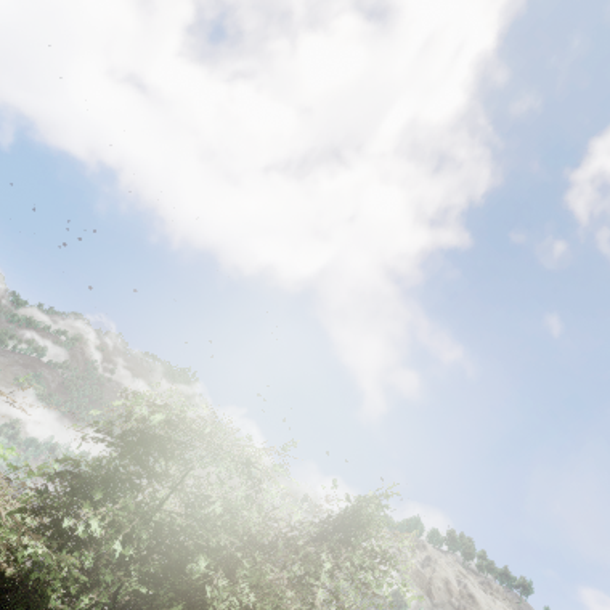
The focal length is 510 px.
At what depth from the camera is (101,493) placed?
4005 mm

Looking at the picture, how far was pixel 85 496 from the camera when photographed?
13.3 feet

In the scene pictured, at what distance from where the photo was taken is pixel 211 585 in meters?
4.10

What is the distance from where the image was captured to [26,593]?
464cm
